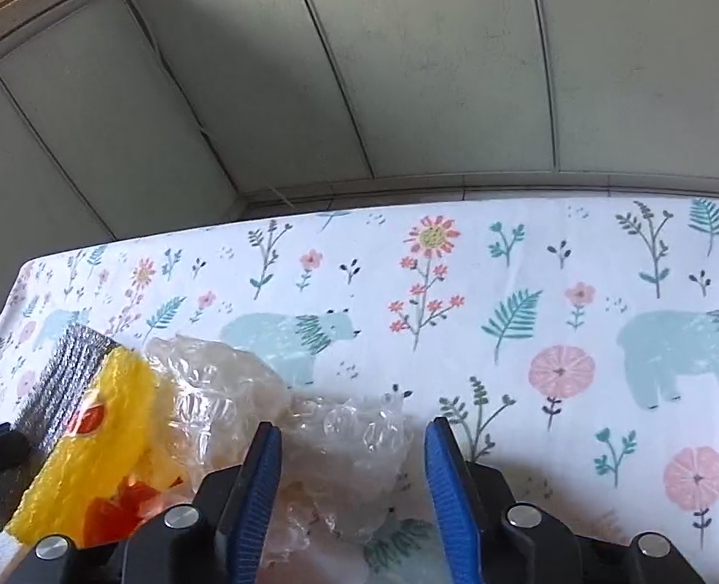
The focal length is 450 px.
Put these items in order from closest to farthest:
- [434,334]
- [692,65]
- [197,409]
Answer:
1. [197,409]
2. [434,334]
3. [692,65]

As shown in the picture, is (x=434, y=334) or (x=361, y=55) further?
(x=361, y=55)

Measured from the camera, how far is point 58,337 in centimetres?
25.2

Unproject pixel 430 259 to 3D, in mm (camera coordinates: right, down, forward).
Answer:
(29, -13, 182)

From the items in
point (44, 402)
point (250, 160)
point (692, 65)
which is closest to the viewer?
point (44, 402)

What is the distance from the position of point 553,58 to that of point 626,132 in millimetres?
205

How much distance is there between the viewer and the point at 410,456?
0.138 meters

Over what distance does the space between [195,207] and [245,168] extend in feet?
0.537

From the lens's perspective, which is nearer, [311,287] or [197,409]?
[197,409]

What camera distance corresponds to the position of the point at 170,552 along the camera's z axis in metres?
0.062

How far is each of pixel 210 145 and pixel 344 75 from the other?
16.12 inches

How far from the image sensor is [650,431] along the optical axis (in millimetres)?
114

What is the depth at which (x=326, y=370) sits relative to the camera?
0.557 ft

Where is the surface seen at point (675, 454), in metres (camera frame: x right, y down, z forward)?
(0.097, 0.048, 0.106)

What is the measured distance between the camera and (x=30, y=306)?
295 millimetres

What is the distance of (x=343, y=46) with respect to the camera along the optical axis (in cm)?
75.5

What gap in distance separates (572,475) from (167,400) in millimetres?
128

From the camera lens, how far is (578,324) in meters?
0.146

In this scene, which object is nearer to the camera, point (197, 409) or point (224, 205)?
point (197, 409)

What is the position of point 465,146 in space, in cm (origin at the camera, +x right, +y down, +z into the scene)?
(21.4, -29.5, 86.3)

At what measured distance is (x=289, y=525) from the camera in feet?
0.394

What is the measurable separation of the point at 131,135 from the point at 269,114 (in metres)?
0.302

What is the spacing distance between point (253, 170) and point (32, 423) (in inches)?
37.87
